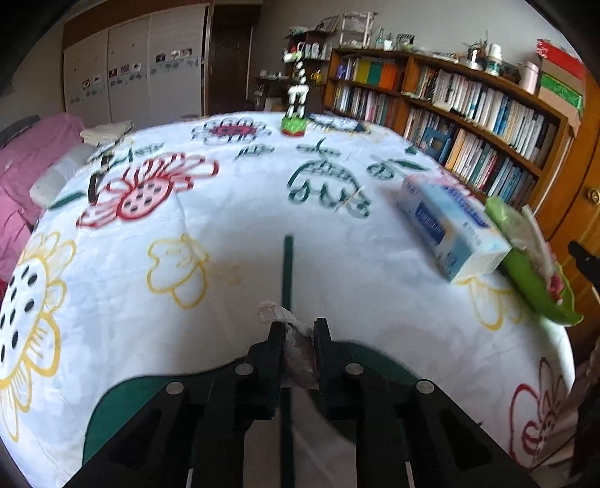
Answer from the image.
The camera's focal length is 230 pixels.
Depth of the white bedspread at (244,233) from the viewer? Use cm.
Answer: 19.6 centimetres
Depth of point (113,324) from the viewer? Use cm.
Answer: 12.3 centimetres
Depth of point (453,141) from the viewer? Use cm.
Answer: 75.8 centimetres
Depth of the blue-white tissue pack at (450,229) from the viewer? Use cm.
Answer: 18.1 centimetres
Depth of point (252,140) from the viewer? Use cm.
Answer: 33.6 centimetres
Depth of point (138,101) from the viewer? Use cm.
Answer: 200.4 centimetres
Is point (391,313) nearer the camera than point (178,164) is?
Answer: yep
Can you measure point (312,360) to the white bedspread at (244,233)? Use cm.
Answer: 12.8 centimetres
